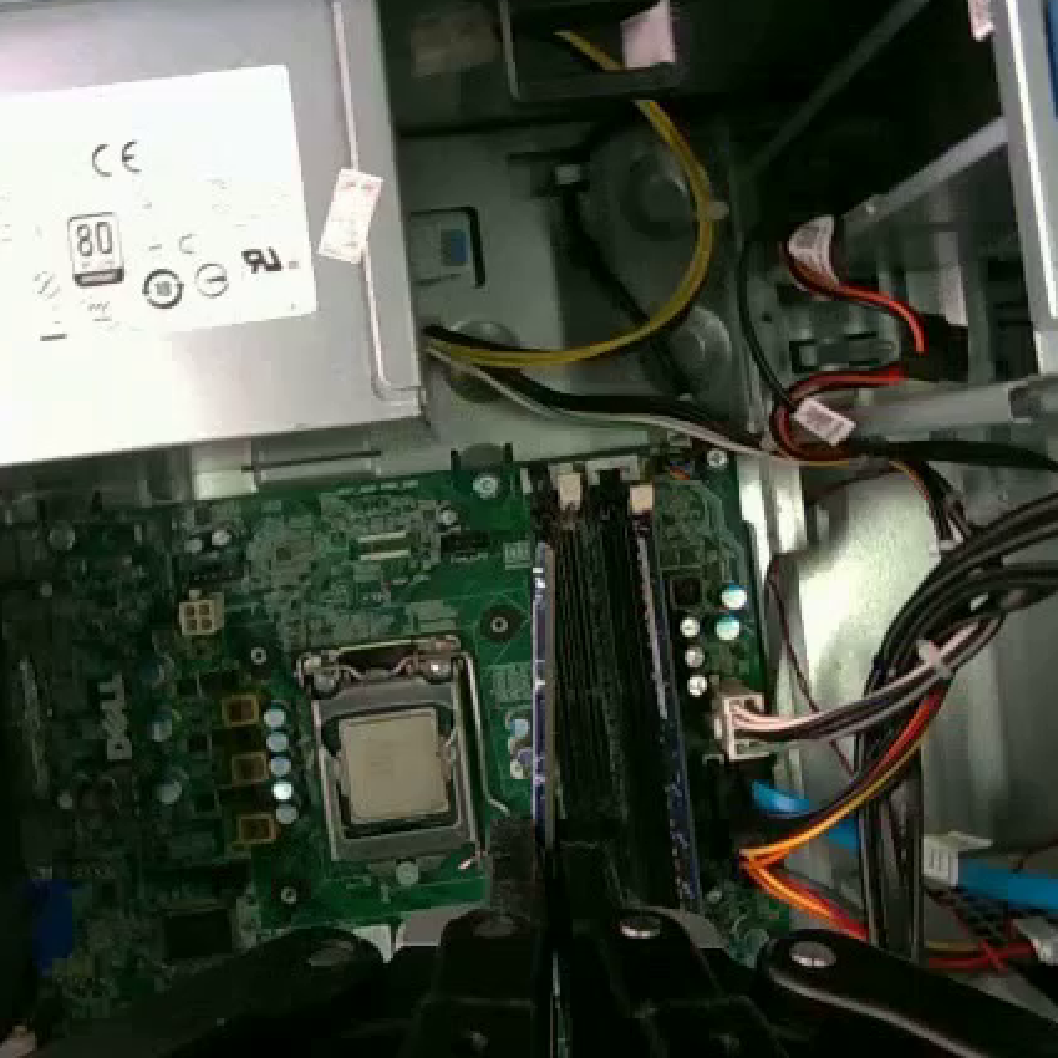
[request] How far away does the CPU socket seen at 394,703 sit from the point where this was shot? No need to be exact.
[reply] 307 mm
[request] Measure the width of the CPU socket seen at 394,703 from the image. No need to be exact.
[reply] 49 mm
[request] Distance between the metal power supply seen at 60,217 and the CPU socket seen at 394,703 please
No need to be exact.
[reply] 177 mm
